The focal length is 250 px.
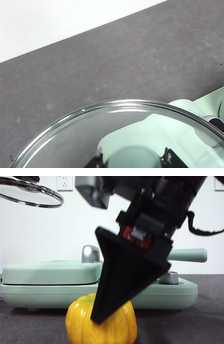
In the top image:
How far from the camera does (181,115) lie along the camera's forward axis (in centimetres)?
18.4

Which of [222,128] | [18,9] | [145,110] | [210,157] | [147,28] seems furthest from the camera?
[147,28]

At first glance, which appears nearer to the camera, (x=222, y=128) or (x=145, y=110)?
(x=145, y=110)

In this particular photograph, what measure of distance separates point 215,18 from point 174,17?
10.7 cm

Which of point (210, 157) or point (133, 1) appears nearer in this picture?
point (210, 157)

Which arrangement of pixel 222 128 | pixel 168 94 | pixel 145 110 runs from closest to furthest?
pixel 145 110
pixel 222 128
pixel 168 94

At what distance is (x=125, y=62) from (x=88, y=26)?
16.2 centimetres

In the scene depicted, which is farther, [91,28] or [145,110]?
[91,28]

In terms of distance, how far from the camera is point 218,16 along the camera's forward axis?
65.2cm

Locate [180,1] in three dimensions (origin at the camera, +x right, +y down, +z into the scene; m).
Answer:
(0.196, -0.233, 0.722)

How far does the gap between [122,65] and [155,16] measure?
20.3 cm

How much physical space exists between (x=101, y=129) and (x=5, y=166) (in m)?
0.330

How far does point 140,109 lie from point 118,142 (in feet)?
0.100

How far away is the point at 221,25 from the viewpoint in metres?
0.626

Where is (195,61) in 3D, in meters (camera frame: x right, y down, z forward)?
(0.186, -0.051, 0.554)

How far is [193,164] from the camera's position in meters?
0.168

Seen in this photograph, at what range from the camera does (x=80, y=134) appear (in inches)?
7.23

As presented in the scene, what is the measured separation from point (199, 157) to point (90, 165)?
3.79 inches

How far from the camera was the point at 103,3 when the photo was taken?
64.8 cm

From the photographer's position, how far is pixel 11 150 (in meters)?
0.467

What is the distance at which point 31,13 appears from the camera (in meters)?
0.585

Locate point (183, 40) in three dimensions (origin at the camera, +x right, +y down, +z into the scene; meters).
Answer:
(0.172, -0.105, 0.608)

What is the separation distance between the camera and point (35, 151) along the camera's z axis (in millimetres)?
169
